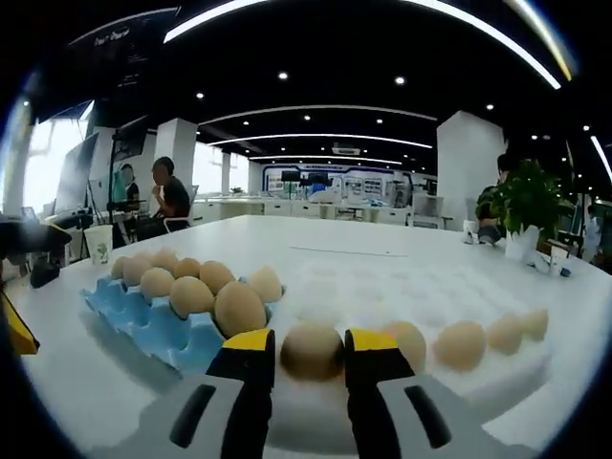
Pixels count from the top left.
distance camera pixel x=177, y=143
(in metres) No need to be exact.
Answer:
3.20
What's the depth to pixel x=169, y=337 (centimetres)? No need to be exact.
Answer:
11
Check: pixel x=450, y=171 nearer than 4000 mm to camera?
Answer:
Yes
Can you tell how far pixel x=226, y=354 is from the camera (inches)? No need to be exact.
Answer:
3
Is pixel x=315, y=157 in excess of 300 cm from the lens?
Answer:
Yes
